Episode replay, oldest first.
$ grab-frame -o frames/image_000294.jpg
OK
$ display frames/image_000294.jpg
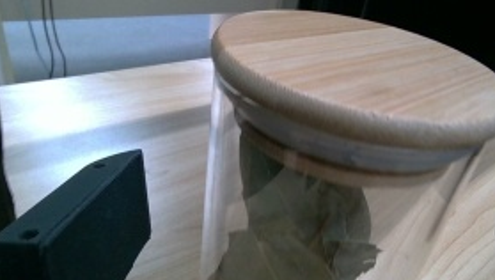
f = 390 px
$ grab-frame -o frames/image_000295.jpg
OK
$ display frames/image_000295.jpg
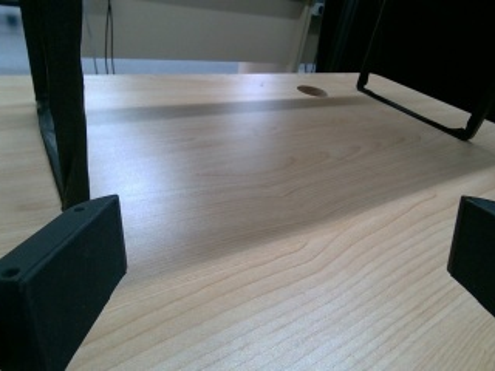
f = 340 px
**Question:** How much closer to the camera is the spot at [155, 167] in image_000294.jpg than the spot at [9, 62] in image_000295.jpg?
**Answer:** 70.4 inches

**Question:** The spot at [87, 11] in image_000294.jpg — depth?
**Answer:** 55.8 inches

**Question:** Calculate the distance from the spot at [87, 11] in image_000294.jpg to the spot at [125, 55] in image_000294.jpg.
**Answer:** 24.6 inches

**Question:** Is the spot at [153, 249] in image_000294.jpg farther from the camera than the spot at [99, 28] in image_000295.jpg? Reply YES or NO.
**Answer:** NO

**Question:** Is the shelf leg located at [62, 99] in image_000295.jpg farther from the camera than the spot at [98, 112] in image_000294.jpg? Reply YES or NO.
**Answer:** NO

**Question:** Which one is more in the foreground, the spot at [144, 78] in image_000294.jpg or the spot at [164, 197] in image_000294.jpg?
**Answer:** the spot at [164, 197] in image_000294.jpg

